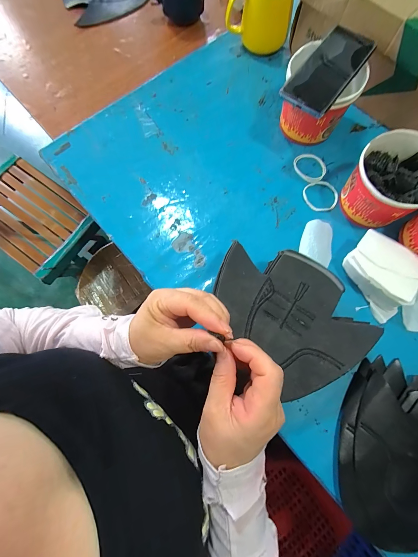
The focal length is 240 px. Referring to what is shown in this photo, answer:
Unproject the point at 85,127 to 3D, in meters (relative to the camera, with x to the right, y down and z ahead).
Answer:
(-0.224, -0.273, 0.455)

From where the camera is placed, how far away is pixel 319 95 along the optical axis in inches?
13.64

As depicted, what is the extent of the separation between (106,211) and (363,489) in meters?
0.536

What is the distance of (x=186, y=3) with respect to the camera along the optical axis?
1.831 ft

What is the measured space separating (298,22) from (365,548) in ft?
3.783

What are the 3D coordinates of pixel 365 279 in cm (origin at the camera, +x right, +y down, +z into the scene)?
(22.1, 0.3, 33.5)

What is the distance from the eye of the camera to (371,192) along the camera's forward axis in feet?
1.077

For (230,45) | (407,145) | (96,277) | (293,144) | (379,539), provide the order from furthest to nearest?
(96,277) → (230,45) → (293,144) → (407,145) → (379,539)

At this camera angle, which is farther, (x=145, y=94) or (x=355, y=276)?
(x=145, y=94)

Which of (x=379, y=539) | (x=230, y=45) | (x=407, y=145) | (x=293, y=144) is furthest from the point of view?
(x=230, y=45)

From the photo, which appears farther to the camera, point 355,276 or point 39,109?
point 39,109

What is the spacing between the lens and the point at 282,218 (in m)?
0.403

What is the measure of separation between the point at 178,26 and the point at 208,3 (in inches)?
3.23

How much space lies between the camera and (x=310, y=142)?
0.434 m

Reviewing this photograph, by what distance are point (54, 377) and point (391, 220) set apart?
472mm

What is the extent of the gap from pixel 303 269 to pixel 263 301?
0.225ft

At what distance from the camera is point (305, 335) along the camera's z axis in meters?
0.285

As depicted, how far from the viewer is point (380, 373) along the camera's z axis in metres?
0.323

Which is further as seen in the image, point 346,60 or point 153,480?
point 346,60

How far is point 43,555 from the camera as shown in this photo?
127 mm

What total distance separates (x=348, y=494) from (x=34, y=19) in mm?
1041

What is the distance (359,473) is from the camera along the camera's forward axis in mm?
281

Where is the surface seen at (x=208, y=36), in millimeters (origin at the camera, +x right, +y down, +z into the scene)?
(0, -504, 529)
